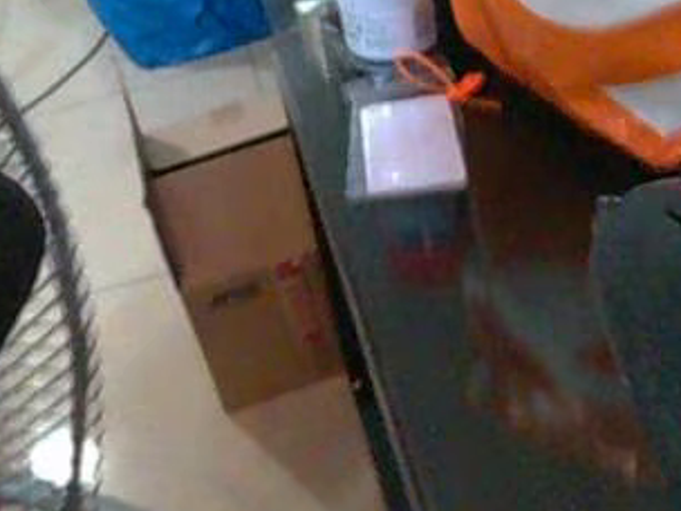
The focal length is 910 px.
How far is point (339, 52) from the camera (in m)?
0.57
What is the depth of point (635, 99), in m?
0.38
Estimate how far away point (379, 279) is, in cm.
44.1
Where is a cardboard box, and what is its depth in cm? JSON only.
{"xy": [234, 211], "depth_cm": 90.2}
